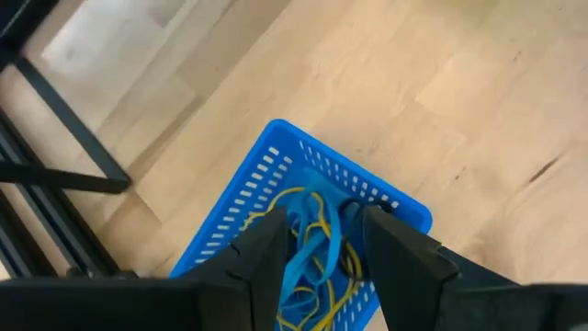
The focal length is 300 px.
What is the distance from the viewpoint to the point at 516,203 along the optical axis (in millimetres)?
199

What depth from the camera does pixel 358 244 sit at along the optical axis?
20.2 cm

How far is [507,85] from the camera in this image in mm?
212

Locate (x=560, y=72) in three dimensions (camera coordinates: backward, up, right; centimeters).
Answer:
(-20.5, 6.7, 18.4)

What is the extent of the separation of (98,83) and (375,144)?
0.287 m

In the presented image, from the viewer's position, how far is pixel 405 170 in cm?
22.0

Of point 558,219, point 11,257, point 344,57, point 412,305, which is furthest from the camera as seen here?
point 11,257

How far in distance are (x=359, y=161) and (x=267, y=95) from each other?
0.321ft

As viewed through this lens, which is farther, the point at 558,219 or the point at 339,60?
the point at 339,60

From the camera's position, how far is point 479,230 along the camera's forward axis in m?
0.203

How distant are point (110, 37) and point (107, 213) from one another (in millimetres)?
186

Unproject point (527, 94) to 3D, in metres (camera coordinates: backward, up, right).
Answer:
(-0.208, 0.052, 0.163)

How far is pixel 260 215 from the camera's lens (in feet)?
0.751

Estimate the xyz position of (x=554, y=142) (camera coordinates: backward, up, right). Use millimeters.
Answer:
(-199, 17, 175)

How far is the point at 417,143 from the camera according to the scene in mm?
221

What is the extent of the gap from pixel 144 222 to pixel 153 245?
0.023 m

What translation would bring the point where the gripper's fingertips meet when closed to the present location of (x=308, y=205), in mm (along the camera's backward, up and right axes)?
(-117, -9, -1)

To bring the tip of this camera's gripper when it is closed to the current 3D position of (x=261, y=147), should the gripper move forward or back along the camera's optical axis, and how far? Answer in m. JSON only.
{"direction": "forward", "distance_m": 0.082}

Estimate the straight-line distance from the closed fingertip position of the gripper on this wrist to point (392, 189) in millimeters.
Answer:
70

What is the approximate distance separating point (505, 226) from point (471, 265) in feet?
0.559

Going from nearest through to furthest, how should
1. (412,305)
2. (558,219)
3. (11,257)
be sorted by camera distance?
1. (412,305)
2. (558,219)
3. (11,257)

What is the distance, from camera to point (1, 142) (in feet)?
0.992

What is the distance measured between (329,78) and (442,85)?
0.087m

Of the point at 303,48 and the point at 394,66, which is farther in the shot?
the point at 303,48

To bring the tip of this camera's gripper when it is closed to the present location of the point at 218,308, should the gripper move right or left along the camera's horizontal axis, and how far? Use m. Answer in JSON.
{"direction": "left", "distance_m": 0.021}

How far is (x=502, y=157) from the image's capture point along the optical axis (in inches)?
8.10

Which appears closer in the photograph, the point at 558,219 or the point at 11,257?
the point at 558,219
